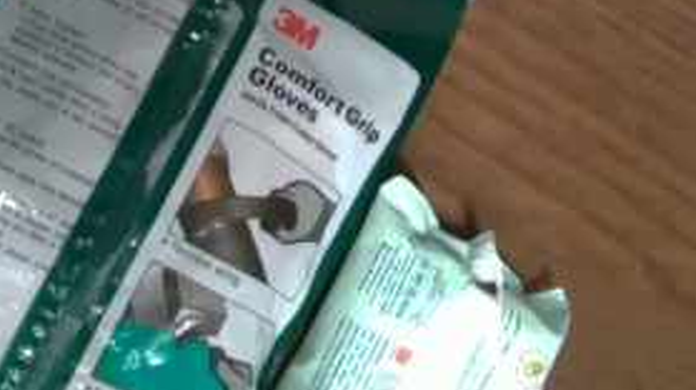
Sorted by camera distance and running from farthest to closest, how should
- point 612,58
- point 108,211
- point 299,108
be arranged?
1. point 612,58
2. point 299,108
3. point 108,211

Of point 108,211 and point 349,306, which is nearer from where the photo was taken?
point 108,211

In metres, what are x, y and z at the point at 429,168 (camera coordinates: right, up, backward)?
(0.027, 0.009, -0.292)

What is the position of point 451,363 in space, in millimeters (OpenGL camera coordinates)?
(31, -53, -268)

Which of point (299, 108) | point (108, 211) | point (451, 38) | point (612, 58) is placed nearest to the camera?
point (108, 211)

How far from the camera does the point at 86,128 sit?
22.8 centimetres

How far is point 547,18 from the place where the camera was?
12.25 inches

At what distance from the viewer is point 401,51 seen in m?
0.28

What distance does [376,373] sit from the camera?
259 millimetres

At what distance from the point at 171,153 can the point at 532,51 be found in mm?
143

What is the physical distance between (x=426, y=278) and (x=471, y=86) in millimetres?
75

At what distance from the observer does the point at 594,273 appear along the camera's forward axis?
32.2 cm

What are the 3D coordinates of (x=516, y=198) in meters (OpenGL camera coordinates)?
(0.059, -0.001, -0.307)

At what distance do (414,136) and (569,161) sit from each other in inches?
2.51

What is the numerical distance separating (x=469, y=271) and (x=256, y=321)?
0.07 m

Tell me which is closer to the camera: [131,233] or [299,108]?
[131,233]

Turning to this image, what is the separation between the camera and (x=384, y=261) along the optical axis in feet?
0.86

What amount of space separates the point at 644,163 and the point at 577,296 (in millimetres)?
57

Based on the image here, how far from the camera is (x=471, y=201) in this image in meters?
0.30

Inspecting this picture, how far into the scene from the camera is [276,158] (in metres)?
0.25

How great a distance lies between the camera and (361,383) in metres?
0.26

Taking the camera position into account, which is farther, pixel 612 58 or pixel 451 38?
pixel 612 58

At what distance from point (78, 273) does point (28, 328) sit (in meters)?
0.02
